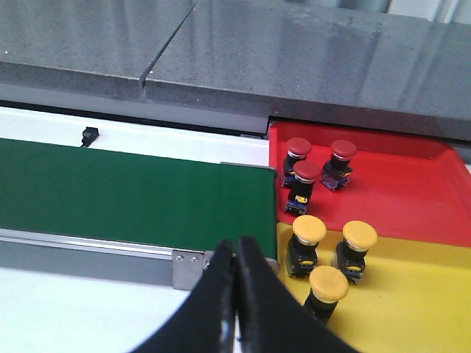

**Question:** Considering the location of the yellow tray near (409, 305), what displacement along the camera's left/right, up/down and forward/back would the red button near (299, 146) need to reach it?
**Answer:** 108 millimeters right, then 191 millimeters down, then 103 millimeters back.

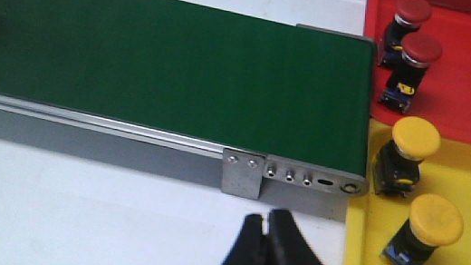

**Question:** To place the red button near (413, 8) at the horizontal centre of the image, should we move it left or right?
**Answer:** Left.

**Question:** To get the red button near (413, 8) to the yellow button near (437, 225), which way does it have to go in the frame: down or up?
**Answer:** Down.

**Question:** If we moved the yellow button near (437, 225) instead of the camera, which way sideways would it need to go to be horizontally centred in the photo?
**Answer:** Left.

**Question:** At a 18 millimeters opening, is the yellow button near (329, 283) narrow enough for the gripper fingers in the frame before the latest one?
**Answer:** Nope.

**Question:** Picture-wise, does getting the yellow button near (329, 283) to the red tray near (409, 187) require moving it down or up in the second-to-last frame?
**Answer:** Up.

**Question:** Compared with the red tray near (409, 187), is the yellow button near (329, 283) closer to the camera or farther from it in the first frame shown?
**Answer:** Closer.

